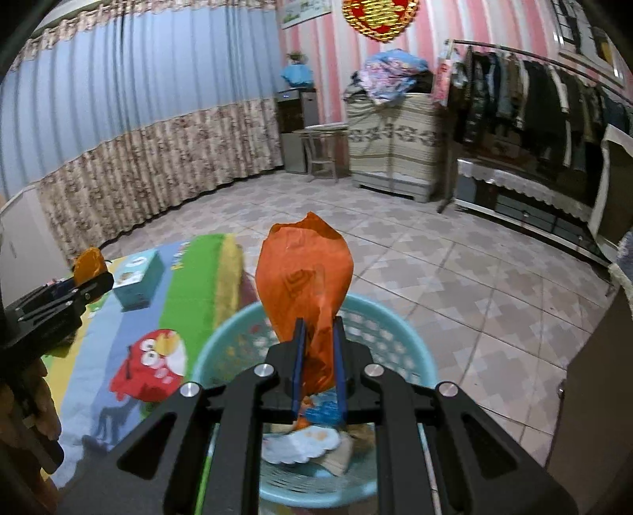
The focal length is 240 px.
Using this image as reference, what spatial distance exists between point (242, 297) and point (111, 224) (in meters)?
2.27

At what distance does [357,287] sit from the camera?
105.5 cm

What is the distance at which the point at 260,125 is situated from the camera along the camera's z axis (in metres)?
2.52

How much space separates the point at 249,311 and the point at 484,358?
2.708ft

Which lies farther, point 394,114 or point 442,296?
point 394,114

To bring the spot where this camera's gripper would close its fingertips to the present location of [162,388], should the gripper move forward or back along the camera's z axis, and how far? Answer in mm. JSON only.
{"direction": "forward", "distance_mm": 82}

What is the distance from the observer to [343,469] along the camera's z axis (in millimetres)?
267

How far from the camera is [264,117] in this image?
250.0 cm

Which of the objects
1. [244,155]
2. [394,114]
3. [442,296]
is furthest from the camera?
[244,155]

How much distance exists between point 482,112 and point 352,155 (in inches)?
46.65

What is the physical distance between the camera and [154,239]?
1.69m

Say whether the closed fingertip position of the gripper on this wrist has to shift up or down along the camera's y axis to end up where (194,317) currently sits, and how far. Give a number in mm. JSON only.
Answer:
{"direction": "down", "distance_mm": 45}

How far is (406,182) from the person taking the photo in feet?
5.79

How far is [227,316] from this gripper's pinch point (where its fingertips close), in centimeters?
27.3

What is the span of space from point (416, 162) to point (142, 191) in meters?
2.46

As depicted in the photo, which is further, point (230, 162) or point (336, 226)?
point (230, 162)

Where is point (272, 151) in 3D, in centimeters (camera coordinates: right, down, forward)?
(-55.4, -134.7, 277.7)

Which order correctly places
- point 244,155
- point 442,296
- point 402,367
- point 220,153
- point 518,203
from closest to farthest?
point 402,367 → point 442,296 → point 518,203 → point 220,153 → point 244,155

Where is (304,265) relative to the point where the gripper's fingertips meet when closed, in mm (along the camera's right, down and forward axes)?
(-8, -34, 4)

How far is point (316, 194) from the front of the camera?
2.08 meters

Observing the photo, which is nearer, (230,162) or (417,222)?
(417,222)

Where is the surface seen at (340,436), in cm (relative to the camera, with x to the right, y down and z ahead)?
(3.7, 27.9, 31.2)

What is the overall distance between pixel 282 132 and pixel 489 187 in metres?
2.30

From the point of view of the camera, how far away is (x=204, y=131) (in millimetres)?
2123

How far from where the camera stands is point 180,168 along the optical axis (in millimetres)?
2110

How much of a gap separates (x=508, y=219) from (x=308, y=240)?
6.078 ft

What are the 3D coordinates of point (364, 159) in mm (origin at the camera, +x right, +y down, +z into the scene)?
(399, -844, 1904)
